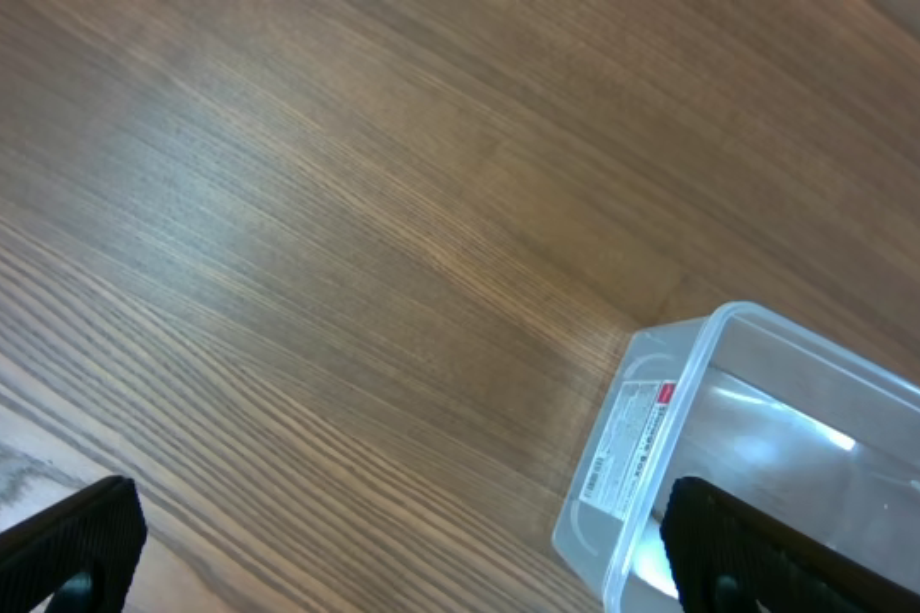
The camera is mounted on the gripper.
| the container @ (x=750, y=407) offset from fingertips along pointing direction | 25.0 cm |
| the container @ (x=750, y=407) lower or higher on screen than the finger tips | higher |
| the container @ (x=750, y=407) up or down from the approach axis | down |
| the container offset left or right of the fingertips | right by 24.4 cm |
